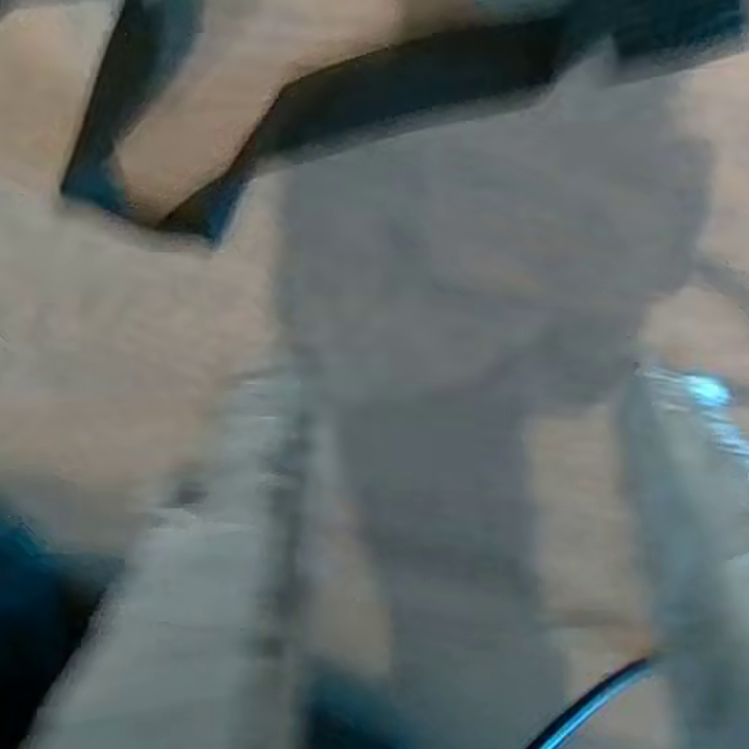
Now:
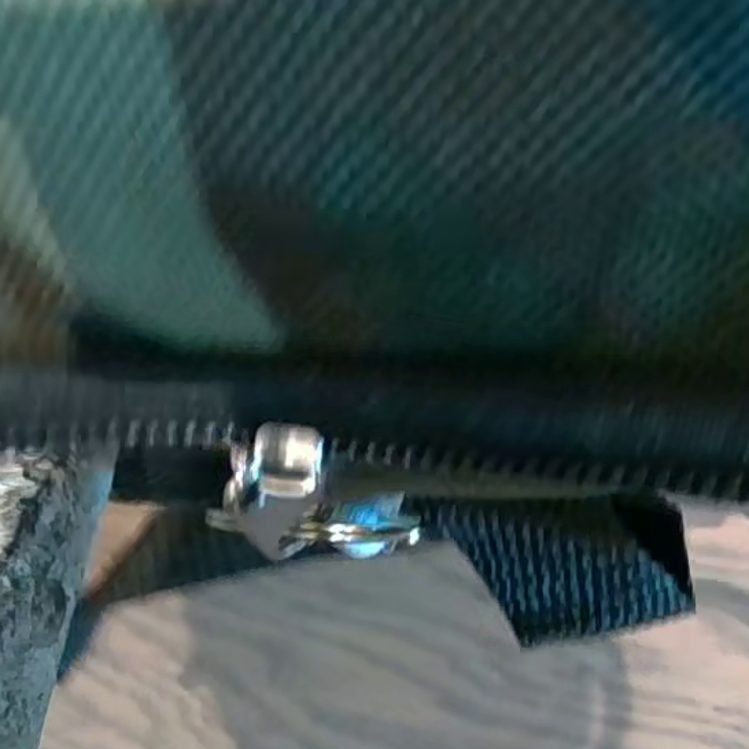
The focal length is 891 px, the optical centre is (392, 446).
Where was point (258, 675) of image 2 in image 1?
[375, 259]
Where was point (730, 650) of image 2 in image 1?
out of view
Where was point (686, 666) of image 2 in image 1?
out of view
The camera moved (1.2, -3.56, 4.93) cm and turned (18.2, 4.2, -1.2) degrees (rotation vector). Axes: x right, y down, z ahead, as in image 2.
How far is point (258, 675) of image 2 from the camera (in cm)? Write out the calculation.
In image 1: (375, 259)
Lens distortion: small
With the camera's turn undone = (375, 259) rotated by (-18.2, -4.2, 1.2) degrees = (311, 544)
Disparity in y = 544 − 675 = -131 px
Pixels from centre = 544 − 446 = 98 px
Depth = (focal length × move down − pixels from centre × move ahead) / disparity = (891 × (-3.56) − 98 × 4.93) / (-131) = (-3171.96 − 483.14) / (-131) = -3655.1 / (-131) = 27.9 cm
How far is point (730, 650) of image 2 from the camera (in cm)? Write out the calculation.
In image 1: out of view, so can't triangulate
Estimated depth ≈ 24.9 cm
